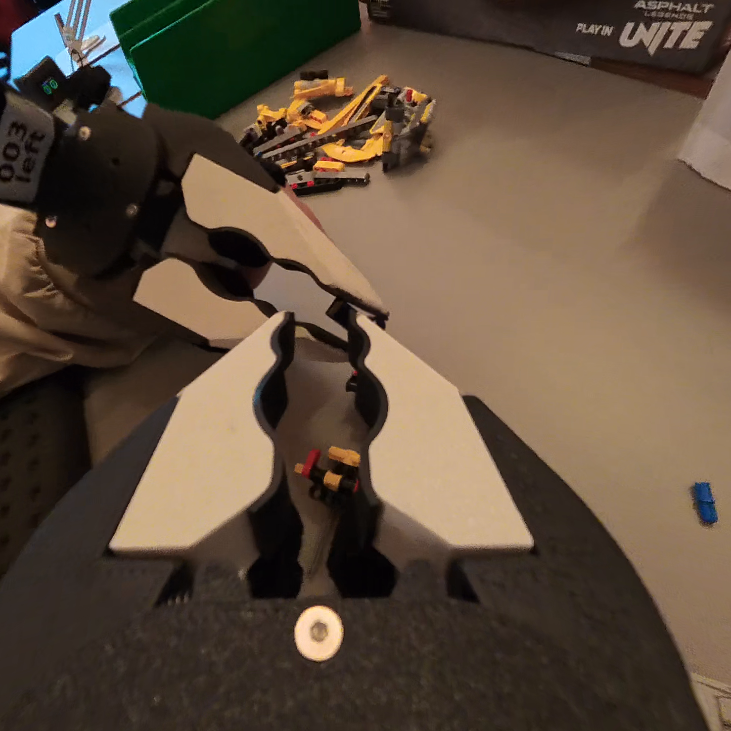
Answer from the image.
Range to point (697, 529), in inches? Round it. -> 7
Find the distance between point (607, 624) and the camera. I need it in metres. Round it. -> 0.06
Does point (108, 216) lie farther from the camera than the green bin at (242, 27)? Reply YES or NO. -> NO
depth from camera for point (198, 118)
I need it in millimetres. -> 155
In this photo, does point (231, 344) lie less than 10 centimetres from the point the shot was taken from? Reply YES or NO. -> NO
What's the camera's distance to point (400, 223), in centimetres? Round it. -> 31
